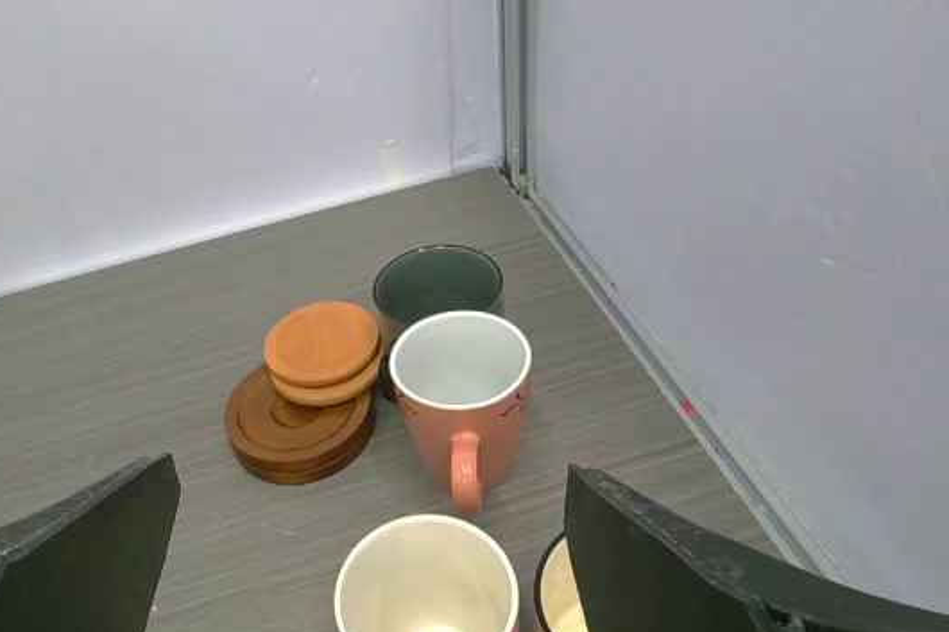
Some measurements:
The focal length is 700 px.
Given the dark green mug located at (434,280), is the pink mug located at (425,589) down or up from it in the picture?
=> down
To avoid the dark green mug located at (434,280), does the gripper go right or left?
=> left
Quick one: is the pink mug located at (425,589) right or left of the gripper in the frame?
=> right
